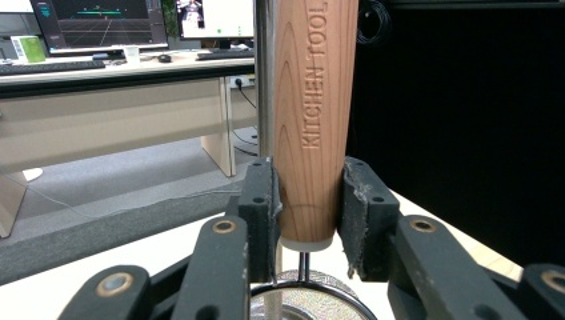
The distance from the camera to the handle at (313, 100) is 8.6 centimeters.
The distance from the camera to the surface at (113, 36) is 164.4 centimeters.
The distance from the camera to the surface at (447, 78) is 99.4 centimeters.
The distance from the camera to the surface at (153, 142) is 159.3 centimeters.
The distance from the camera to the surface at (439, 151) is 108.6 centimeters.
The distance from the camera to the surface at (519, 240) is 88.7 centimeters.
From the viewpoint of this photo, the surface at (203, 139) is 228.7 centimeters away.
